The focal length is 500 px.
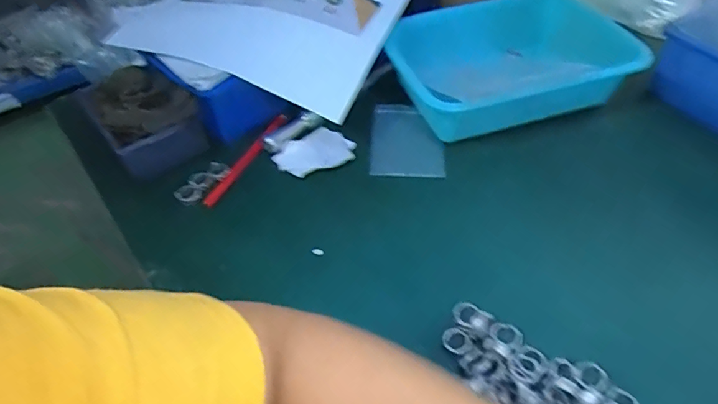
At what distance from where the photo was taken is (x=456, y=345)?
0.39 meters

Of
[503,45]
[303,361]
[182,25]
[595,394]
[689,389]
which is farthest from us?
[182,25]

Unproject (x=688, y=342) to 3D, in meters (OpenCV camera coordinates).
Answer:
(0.324, 0.139, 0.495)

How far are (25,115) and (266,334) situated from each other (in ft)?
8.52

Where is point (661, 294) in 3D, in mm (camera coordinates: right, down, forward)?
(304, 94, 505)

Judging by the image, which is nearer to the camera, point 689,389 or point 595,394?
point 595,394

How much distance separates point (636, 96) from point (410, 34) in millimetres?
273

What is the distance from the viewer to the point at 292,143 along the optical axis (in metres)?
0.57

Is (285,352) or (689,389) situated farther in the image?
(689,389)

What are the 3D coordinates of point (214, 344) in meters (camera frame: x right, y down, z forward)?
(-0.065, 0.064, 0.222)

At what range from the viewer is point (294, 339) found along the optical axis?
0.800ft

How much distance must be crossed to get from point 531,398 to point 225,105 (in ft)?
1.40

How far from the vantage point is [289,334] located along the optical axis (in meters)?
0.25

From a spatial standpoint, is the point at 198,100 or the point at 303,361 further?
the point at 198,100

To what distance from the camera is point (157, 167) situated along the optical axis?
0.56m

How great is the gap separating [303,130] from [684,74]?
427 mm

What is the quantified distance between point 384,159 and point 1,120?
2533 millimetres

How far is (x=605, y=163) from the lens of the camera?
0.53 meters

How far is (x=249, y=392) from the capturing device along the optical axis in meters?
0.22

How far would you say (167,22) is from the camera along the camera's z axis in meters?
0.80

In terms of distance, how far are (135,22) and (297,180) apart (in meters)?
0.39

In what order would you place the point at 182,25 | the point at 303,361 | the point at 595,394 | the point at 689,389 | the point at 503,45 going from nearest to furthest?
the point at 303,361
the point at 595,394
the point at 689,389
the point at 503,45
the point at 182,25

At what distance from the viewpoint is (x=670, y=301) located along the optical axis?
503 mm
